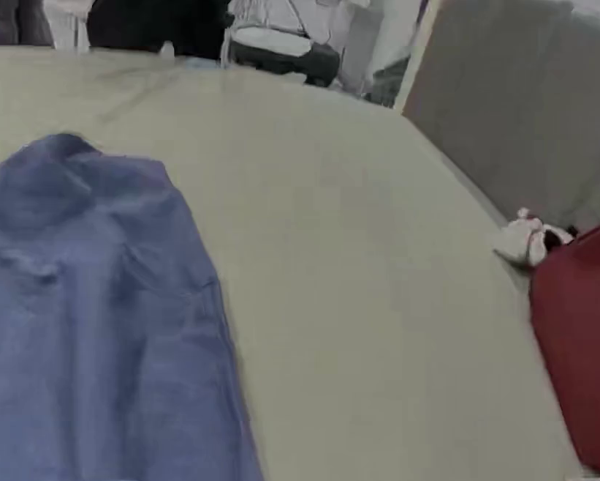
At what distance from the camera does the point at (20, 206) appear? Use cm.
22 cm.

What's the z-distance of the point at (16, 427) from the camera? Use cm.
The depth is 13 cm.

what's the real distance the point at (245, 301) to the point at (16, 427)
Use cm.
15 cm or so.

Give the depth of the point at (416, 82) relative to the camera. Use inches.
About 33 in from the camera.

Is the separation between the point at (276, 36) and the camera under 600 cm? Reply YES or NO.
YES

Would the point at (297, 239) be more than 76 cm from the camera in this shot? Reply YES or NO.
NO

